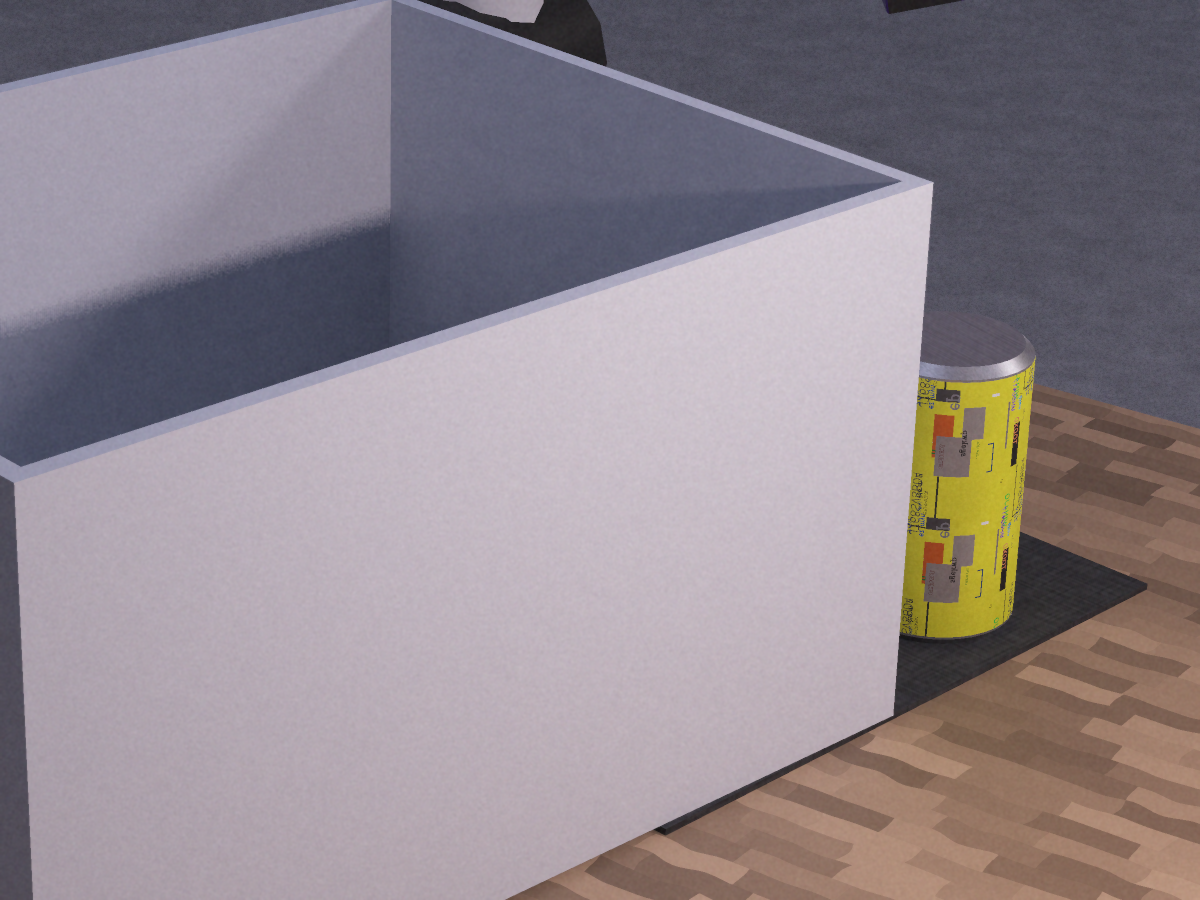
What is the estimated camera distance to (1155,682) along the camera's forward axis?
135.5cm

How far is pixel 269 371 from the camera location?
1.43 meters

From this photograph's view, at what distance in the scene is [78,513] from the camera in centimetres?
99.2

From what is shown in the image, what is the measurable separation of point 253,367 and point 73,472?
1.444 ft

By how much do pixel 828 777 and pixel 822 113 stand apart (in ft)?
11.61

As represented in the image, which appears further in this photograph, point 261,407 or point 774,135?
point 774,135

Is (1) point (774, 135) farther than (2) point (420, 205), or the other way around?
(2) point (420, 205)

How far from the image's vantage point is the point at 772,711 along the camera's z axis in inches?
49.69

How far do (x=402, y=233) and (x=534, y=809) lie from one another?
349mm

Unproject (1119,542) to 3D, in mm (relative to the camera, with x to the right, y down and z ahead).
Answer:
(226, 40, 1472)

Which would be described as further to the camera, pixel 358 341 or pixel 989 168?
pixel 989 168

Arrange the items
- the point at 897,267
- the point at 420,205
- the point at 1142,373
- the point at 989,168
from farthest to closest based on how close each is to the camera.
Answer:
the point at 989,168 > the point at 1142,373 > the point at 420,205 > the point at 897,267

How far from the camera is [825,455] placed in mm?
1235

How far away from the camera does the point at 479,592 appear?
112.7cm

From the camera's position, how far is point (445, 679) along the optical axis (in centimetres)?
112.9

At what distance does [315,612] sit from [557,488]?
4.15 inches

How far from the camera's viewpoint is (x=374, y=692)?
1106 millimetres

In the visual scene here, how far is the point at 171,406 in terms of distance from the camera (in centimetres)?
139.9

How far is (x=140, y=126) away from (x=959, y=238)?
3.05 m

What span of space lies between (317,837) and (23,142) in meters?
0.34

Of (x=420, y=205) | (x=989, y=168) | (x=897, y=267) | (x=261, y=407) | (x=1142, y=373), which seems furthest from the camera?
(x=989, y=168)

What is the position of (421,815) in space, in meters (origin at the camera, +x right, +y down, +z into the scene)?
(-0.060, 0.123, 1.142)

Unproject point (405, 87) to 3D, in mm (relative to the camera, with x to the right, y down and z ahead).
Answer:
(-82, -152, 1421)
